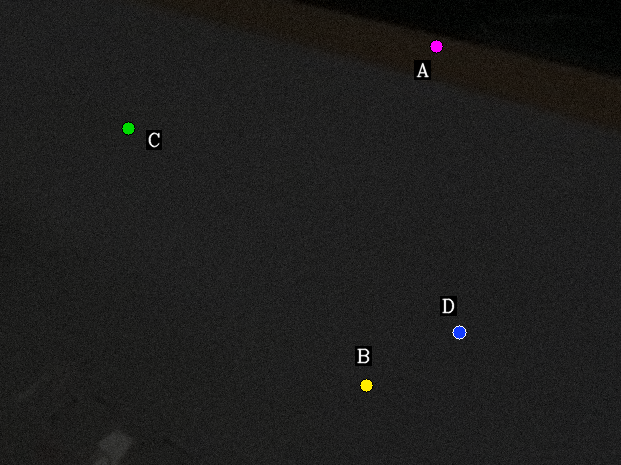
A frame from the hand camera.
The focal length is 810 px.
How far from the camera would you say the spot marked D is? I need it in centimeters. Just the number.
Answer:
32.0
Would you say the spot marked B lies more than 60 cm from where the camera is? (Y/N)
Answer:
N.
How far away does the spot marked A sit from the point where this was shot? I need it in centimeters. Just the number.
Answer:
56.5
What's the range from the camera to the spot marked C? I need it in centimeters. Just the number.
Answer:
44.6
